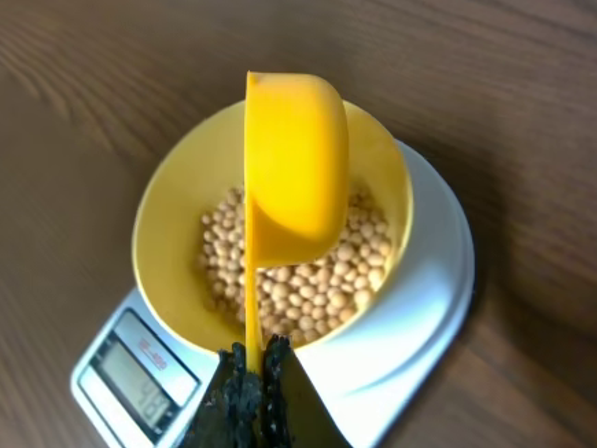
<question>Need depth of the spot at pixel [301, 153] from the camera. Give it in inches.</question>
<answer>~4.5 in</answer>
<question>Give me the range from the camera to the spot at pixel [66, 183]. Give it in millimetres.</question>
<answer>~342 mm</answer>
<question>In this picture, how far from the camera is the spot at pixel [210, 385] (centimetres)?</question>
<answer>~8.3 cm</answer>
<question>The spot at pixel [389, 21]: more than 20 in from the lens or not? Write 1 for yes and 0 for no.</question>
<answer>0</answer>
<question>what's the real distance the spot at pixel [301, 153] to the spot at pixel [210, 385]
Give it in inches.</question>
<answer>~2.4 in</answer>
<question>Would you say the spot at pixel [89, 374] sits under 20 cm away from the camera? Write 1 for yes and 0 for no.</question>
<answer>0</answer>
